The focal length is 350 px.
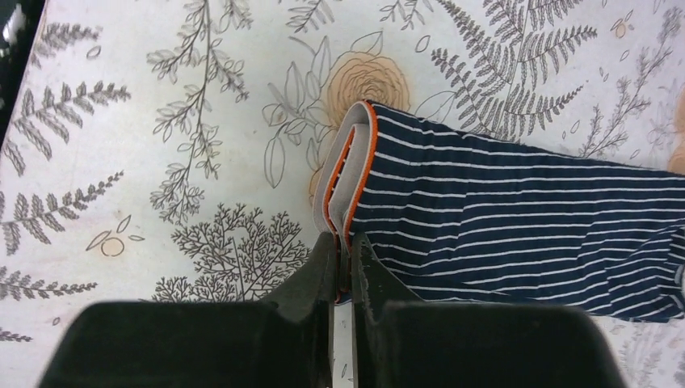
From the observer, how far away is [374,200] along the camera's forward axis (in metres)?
0.14

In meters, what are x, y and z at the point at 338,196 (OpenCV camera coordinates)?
(-0.003, -0.001, 0.142)

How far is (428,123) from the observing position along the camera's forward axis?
0.515 feet

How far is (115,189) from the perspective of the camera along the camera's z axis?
0.13 meters

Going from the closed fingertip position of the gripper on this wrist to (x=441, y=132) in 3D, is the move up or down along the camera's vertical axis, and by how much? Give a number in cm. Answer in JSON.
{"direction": "up", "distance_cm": 4.8}

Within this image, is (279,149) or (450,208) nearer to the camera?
(279,149)

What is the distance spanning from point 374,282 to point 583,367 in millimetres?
62

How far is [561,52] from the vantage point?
0.602 ft

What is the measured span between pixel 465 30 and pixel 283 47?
0.09 m

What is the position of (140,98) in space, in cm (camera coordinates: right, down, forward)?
(-7.3, -3.5, 12.3)

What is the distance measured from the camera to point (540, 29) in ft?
0.58

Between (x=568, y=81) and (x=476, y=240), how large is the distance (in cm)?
10.2

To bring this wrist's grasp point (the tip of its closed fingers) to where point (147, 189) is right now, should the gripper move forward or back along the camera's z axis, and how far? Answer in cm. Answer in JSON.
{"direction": "back", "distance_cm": 2.0}

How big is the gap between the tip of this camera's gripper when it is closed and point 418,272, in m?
0.05

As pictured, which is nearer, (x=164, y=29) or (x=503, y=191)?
(x=164, y=29)

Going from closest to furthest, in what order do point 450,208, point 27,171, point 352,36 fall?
point 27,171, point 352,36, point 450,208

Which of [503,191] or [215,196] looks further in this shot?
[503,191]

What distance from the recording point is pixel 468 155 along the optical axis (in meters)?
0.17

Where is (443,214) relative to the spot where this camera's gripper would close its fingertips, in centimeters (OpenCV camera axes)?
(4.8, -1.0, 1.9)

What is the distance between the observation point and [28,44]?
0.359ft

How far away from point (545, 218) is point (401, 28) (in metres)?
0.13

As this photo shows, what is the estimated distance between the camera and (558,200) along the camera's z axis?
0.20 m

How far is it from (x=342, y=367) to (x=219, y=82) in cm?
14.3

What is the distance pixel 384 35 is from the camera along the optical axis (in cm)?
14.9

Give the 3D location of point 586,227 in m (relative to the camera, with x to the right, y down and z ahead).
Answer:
(0.147, 0.018, 0.212)

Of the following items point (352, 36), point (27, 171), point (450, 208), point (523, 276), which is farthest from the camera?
point (523, 276)
